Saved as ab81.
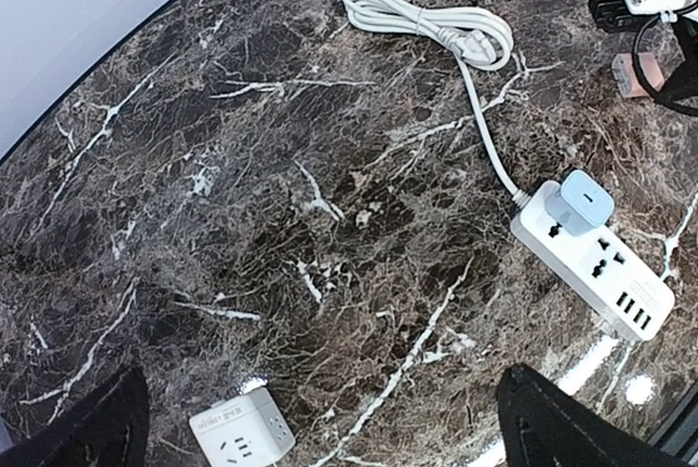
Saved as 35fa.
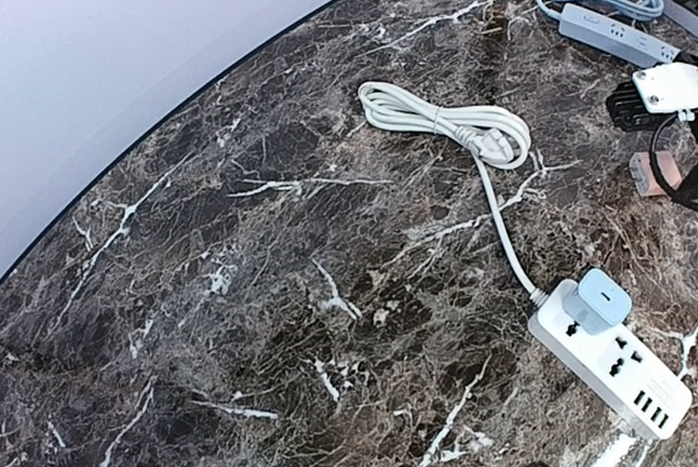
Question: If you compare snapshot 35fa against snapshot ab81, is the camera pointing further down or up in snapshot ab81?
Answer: Down

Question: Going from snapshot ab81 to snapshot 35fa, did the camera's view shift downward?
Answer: No

